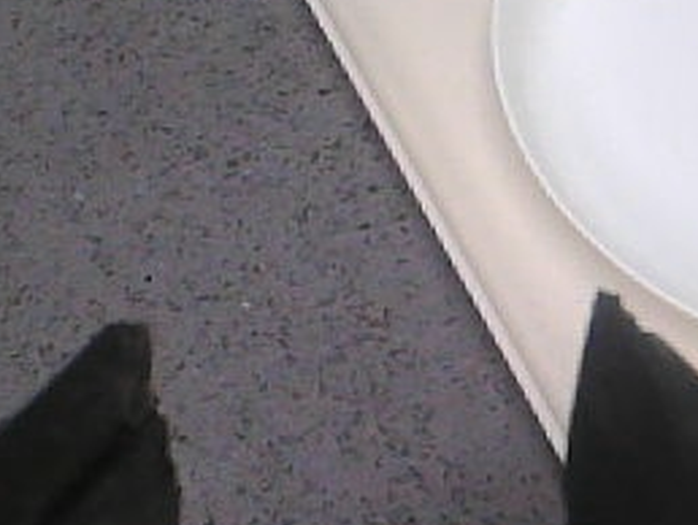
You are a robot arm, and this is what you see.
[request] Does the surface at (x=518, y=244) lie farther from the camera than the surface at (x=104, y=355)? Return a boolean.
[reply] True
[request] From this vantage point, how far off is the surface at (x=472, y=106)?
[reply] 34.3 centimetres.
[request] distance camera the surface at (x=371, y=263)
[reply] 32.7 centimetres.
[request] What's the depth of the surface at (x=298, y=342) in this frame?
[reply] 32.0 centimetres.
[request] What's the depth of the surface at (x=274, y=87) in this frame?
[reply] 35.6 centimetres.
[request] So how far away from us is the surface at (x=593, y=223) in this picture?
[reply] 31.9 centimetres.
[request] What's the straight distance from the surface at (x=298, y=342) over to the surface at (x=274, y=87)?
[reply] 7.6 centimetres.
